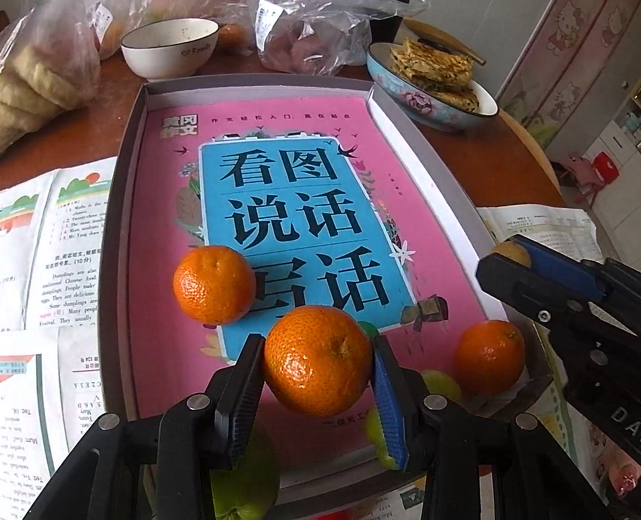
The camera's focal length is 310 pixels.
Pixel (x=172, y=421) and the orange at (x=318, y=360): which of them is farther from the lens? the orange at (x=318, y=360)
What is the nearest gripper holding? It has an orange citrus fruit between its jaws.
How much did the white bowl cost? Can't tell from the photo.
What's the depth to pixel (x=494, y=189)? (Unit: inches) 11.6 inches
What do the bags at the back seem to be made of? Clear plastic.
